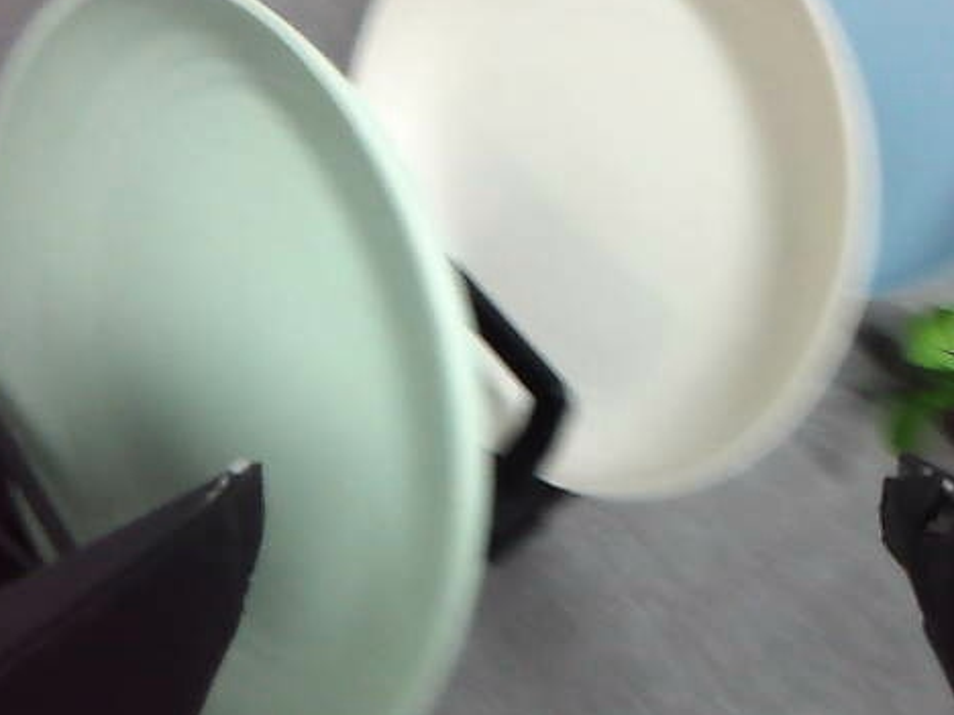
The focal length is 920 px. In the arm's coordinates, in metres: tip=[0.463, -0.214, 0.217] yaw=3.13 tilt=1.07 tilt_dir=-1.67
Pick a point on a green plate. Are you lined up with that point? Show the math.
Green plate: at (200, 361)
Going straight down, the gripper lands: below the picture
Error right in the picture ≈ -0.088 m
Error up in the picture ≈ 0.085 m
Picture right, in the arm's axes = (cos(yaw), sin(yaw)) = (cos(3.13), sin(3.13)) = (-1.000, 0.012)
Picture up, in the arm's axes = (-sin(yaw), cos(yaw)) = (-0.012, -1.000)
Move = error right * picture right + error up * picture up = -0.088 * (-1.000, 0.012) + 0.085 * (-0.012, -1.000) = (0.087, -0.086) m
New position = tip + move = (0.463, -0.214) + (0.087, -0.086) = (0.550, -0.300) m
Distance to move = sqrt(0.087^2 + (-0.086)^2) = 0.122 m
Lined up (within 0.02 m)? 0.122 >= 0.02, so no
